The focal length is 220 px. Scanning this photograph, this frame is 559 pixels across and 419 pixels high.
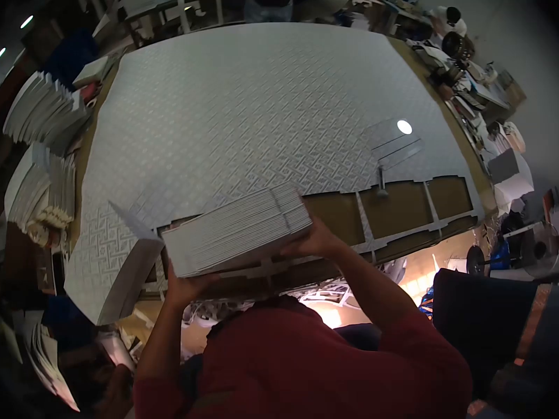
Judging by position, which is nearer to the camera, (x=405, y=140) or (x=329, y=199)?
(x=329, y=199)

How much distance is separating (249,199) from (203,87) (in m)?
0.534

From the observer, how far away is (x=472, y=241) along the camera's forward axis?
1513 mm

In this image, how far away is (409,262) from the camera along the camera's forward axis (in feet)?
4.727

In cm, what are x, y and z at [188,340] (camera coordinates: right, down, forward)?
(-59.7, 87.0, 113.3)

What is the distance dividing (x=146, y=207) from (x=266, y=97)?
50.7cm

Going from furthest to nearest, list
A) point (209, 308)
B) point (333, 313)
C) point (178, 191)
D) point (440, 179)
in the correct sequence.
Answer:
1. point (333, 313)
2. point (209, 308)
3. point (440, 179)
4. point (178, 191)

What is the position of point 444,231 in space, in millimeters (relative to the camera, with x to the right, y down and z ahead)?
(545, 75, 552)

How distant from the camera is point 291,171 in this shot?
572mm

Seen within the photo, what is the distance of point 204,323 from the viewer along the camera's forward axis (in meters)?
1.105

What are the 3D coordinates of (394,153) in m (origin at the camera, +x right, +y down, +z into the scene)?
(0.380, -0.181, 0.617)

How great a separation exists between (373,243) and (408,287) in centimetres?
126.7

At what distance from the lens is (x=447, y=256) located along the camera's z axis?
1.482 metres

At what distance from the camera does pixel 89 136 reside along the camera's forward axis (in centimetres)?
55.8

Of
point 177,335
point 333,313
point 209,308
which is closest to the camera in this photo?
point 177,335

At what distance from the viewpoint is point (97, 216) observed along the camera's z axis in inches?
13.67

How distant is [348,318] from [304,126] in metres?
1.283

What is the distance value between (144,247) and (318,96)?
2.255ft

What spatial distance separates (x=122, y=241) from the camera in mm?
341

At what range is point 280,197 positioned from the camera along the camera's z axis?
0.395 meters

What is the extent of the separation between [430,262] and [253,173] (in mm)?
1704

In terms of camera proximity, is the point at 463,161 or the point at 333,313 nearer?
the point at 463,161

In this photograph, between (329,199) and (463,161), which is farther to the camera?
(463,161)
